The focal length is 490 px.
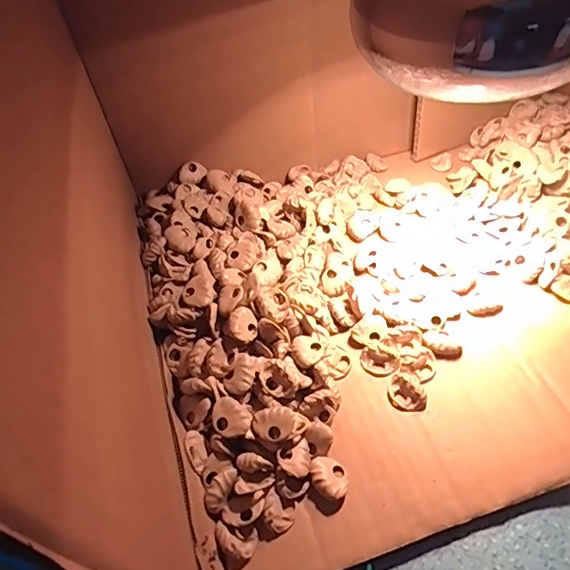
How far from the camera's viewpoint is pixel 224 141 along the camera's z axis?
0.39 meters

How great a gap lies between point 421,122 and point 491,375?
0.755ft

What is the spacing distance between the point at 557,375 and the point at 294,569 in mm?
188

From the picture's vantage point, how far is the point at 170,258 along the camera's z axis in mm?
347

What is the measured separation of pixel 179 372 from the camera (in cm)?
30.1

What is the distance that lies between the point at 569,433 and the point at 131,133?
1.153ft

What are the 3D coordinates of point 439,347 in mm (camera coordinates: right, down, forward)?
(97, 39, 303)

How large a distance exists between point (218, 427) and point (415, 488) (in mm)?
112

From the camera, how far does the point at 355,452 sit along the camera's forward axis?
0.917ft

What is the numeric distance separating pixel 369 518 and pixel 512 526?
0.07m

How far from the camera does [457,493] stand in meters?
0.26

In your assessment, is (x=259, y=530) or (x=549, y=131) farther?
(x=549, y=131)

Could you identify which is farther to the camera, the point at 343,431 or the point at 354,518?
the point at 343,431

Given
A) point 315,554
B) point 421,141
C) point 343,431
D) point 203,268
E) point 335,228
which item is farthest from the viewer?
point 421,141

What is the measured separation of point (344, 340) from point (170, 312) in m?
0.12

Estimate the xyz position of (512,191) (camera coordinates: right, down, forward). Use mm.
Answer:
(176, -72, 375)

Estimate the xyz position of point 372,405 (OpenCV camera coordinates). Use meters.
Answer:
(0.053, 0.073, 0.296)

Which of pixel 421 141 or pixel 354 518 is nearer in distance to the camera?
pixel 354 518

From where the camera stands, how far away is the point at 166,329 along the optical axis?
307 mm

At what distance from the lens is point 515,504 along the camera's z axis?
25.3cm

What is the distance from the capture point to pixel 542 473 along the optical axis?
0.26 m

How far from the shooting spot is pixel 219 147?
392mm

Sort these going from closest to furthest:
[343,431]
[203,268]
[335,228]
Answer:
[343,431]
[203,268]
[335,228]
